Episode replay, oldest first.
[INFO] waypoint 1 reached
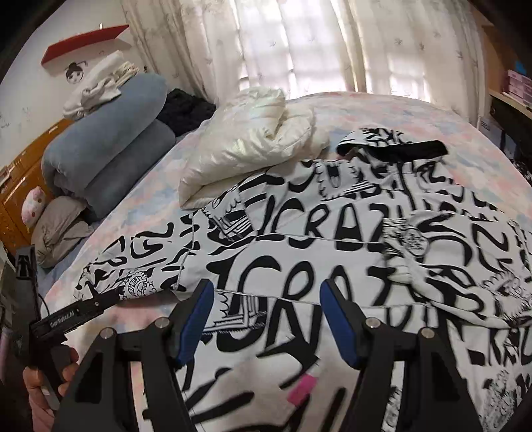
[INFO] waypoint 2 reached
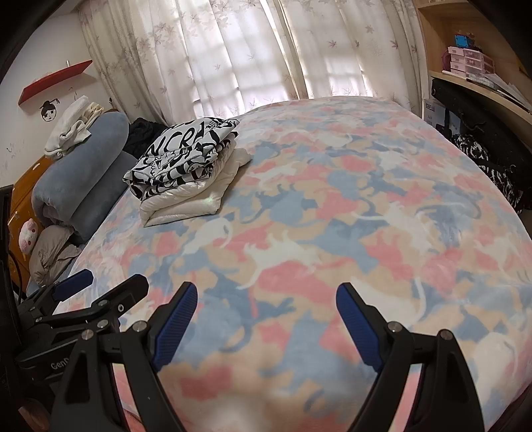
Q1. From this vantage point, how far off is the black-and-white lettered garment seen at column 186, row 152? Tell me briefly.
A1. That's 44.4 cm.

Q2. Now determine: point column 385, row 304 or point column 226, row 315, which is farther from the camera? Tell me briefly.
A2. point column 226, row 315

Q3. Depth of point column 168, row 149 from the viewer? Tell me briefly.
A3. 50.2 cm or so.

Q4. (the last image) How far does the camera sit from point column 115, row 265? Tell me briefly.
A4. Roughly 44.2 cm from the viewpoint.

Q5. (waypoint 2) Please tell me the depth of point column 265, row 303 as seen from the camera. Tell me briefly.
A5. I'd estimate 28.8 cm.

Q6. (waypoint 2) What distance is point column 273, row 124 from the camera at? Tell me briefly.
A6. Around 80.0 cm.

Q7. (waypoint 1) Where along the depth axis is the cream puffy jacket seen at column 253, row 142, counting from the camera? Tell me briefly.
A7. About 29.8 cm.

